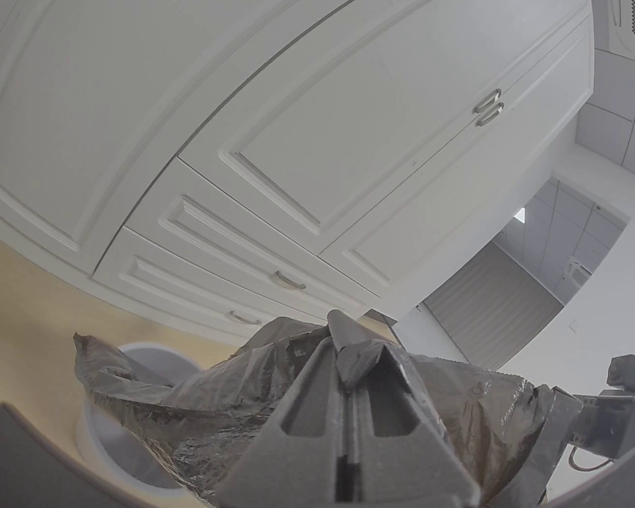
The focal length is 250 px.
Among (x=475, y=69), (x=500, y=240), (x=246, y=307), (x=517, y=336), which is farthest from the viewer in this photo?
(x=500, y=240)

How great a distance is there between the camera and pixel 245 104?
35.2 cm

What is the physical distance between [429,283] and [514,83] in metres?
2.042

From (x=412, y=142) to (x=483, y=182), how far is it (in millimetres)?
373

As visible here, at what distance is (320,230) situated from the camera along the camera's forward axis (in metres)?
0.590

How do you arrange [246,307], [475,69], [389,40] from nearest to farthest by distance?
[389,40], [475,69], [246,307]

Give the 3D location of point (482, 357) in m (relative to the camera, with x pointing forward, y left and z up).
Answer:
(4.961, -3.743, -2.566)

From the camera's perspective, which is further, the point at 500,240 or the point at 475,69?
the point at 500,240

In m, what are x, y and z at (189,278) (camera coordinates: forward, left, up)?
(0.562, 0.299, -0.064)

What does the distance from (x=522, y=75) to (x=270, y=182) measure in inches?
29.10

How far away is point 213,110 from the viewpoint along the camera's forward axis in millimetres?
343

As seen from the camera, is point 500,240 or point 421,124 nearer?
point 421,124

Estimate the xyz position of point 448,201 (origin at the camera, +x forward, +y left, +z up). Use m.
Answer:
(0.676, -0.394, 0.149)

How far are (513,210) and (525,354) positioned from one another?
135.1 centimetres

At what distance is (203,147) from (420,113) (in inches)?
17.31

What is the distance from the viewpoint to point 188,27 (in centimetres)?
24.6

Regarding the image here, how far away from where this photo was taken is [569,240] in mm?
2787

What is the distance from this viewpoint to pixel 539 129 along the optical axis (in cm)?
59.3

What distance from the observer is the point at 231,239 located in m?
0.524

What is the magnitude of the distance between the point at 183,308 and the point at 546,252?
220.93 inches

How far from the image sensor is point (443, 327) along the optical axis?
580.5 cm

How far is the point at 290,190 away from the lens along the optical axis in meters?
0.491
